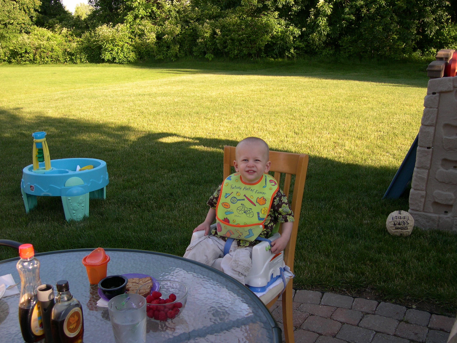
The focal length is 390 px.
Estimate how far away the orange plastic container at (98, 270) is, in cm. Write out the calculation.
Edges: (86, 270), (109, 259)
True size ≈ 10.8 cm
Size in the image = √((109 - 86)² + (270 - 259)²) = 25 px
Distance = focal length · true size / size in the image = 390 · 10.8 / 25 = 168.5 cm
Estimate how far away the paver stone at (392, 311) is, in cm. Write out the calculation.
Edges: (377, 307), (404, 313)
True size ≈ 18.7 cm
Size in the image = √((404 - 377)² + (313 - 307)²) = 28 px
Distance = focal length · true size / size in the image = 390 · 18.7 / 28 = 260.5 cm
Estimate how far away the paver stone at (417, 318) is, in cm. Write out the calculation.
Edges: (405, 314), (429, 320)
True size ≈ 15.9 cm
Size in the image = √((429 - 405)² + (320 - 314)²) = 25 px
Distance = focal length · true size / size in the image = 390 · 15.9 / 25 = 248.0 cm
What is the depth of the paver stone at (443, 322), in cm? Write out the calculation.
Edges: (429, 320), (453, 324)
True size ≈ 14.9 cm
Size in the image = √((453 - 429)² + (324 - 320)²) = 24 px
Distance = focal length · true size / size in the image = 390 · 14.9 / 24 = 242.1 cm
